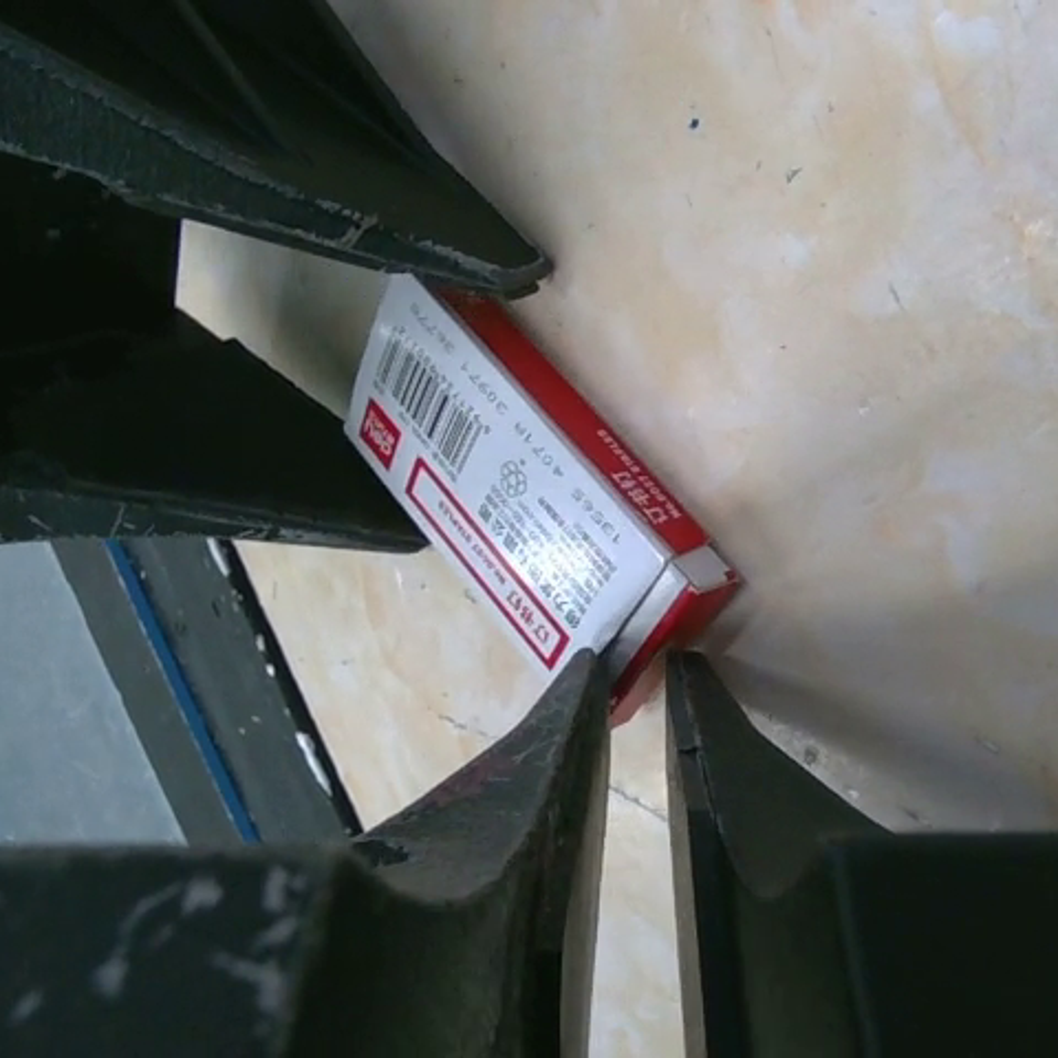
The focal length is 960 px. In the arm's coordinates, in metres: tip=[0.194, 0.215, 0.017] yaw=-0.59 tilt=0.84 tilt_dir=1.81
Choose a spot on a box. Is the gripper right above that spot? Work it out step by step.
Box: pixel (532, 497)
Spot straight below the gripper: (641, 667)
Offset right in the picture ≈ -0.019 m
Offset up in the picture ≈ 0.025 m
Picture right, in the arm's axes = (cos(yaw), sin(yaw)) = (cos(-0.59), sin(-0.59)) = (0.831, -0.556)
Picture up, in the arm's axes = (-sin(yaw), cos(yaw)) = (0.556, 0.831)
Move = offset right × picture right + offset up × picture up = -0.019 × (0.831, -0.556) + 0.025 × (0.556, 0.831) = (-0.002, 0.031) m
Target = tip + move = (0.194, 0.215) + (-0.002, 0.031) = (0.192, 0.246) m
Length of the move = √((-0.002)² + 0.031²) = 0.031 m
Lined up (within 0.02 m)? 0.031 ≥ 0.02, so no
